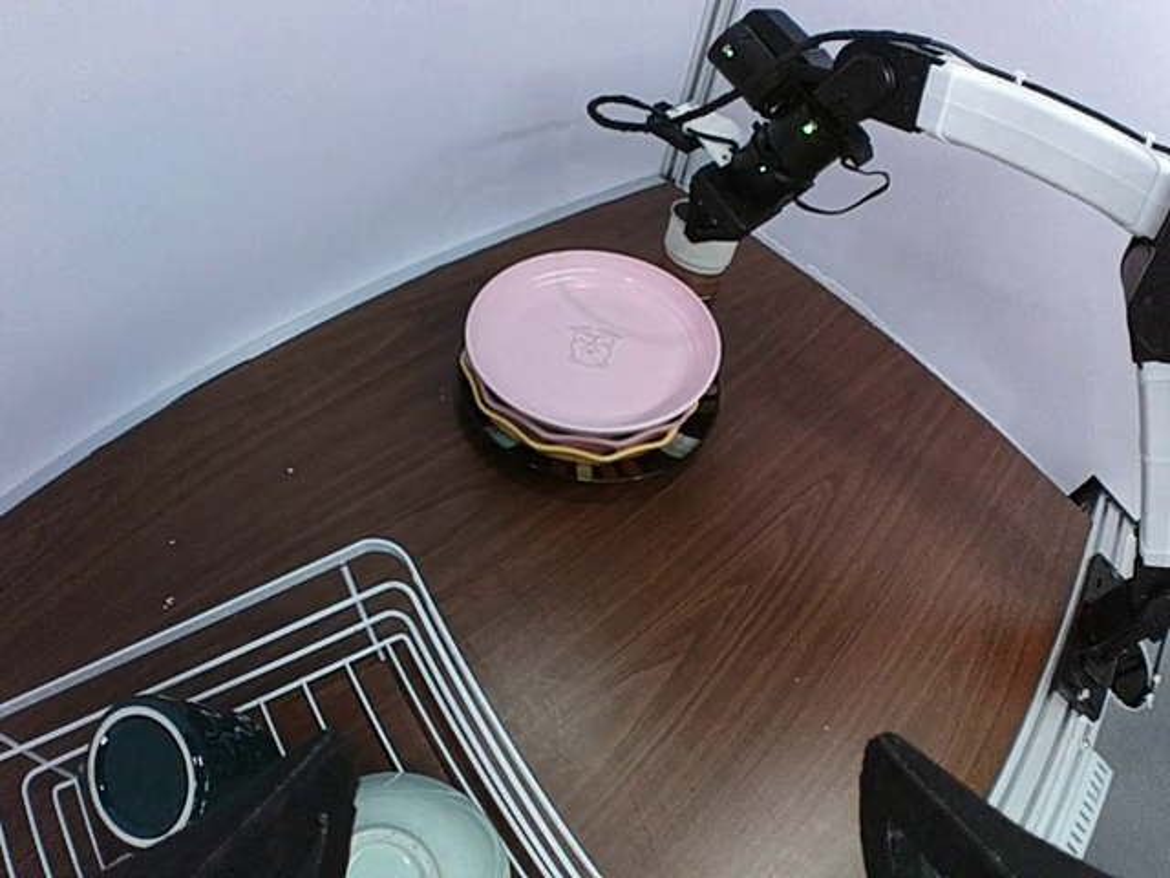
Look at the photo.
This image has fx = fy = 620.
Question: As the image shows it, is the dark green cup left or right of the light pink plate seen at (591, 339)?
Answer: left

Question: Is the light pink plate seen at (591, 339) narrow enough for the jaws at an opening of 100 millimetres? True or false?
Answer: false

Question: The light pink plate seen at (591, 339) is fixed in place. Closer to the camera or farther from it: which way does the dark green cup have to go to reach it?
Answer: farther

Question: Against the light pink plate seen at (591, 339), is the dark green cup down or up in the picture?
Answer: down

